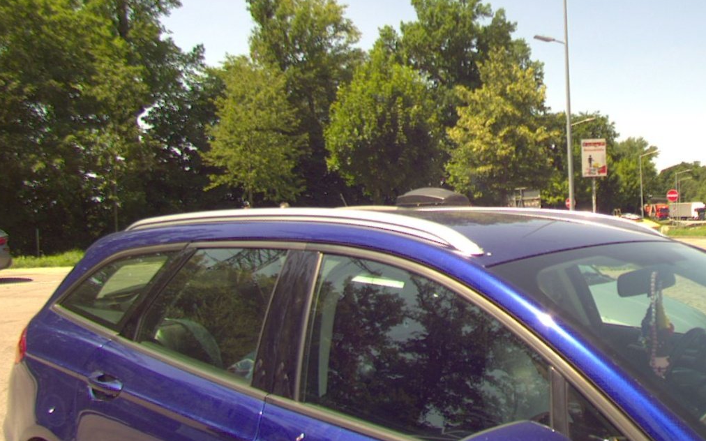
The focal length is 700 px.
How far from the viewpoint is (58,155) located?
101 feet

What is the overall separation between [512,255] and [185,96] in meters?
41.1

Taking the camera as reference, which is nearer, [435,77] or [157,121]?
[157,121]

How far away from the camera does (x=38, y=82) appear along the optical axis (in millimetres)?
32320

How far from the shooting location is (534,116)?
77.5 feet

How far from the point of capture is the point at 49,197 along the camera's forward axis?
31.7 meters

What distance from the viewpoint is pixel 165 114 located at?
40.7 m

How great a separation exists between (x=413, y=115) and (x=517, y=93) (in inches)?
445

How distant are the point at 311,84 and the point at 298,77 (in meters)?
2.47

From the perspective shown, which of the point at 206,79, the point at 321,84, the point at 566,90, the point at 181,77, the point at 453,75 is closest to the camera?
the point at 566,90

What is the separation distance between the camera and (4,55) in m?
27.3

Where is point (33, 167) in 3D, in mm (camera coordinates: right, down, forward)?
(-10943, -1806, 26463)

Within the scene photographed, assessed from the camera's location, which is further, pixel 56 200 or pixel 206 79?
pixel 206 79

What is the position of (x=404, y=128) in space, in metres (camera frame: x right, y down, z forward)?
(2.66, -4.48, 34.82)

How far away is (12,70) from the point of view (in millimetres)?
30261

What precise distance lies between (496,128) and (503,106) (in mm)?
1247

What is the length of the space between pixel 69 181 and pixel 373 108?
45.8 ft

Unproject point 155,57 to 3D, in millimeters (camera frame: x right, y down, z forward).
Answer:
(-10144, -8358, 38624)

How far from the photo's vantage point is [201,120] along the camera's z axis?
41.0 m

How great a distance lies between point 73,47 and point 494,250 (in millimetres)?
31717

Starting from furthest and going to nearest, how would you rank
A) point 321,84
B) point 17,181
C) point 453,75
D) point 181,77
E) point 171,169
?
point 453,75 > point 321,84 > point 181,77 > point 171,169 > point 17,181

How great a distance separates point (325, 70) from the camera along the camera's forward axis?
161ft

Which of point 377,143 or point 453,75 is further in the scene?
point 453,75
